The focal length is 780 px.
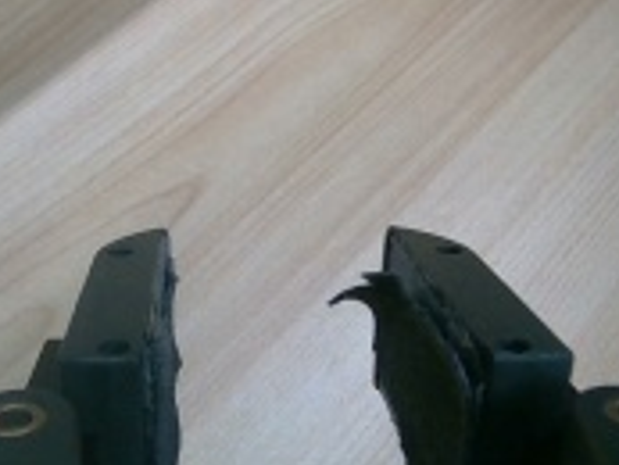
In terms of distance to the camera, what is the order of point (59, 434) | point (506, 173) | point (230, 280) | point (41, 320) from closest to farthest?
point (59, 434) < point (41, 320) < point (230, 280) < point (506, 173)

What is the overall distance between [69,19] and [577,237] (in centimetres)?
15.6

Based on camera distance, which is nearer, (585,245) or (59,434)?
(59,434)

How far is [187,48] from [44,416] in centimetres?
15.1

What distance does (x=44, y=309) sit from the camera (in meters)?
0.174

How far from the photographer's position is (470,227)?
227mm

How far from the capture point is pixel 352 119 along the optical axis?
0.725 ft

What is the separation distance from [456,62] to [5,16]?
128 millimetres

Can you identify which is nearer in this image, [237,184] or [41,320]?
[41,320]

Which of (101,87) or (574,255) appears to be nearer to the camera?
(101,87)

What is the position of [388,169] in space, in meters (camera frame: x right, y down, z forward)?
(0.021, -0.017, 0.221)

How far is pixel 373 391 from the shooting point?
7.89 inches

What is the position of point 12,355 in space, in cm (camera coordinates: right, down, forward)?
(-6.7, 2.8, 16.8)

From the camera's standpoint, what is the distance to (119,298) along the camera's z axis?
0.091m

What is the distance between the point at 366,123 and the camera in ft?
0.731

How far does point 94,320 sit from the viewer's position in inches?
3.37

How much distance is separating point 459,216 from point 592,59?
77mm

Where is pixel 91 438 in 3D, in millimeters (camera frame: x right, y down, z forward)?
(-23, 21, 78)

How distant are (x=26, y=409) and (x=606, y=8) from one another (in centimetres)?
24.9

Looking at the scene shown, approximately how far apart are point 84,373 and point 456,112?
0.178m

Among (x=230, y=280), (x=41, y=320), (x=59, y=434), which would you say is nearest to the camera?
(x=59, y=434)

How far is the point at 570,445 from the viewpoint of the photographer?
0.245 ft

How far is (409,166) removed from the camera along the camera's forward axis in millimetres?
224
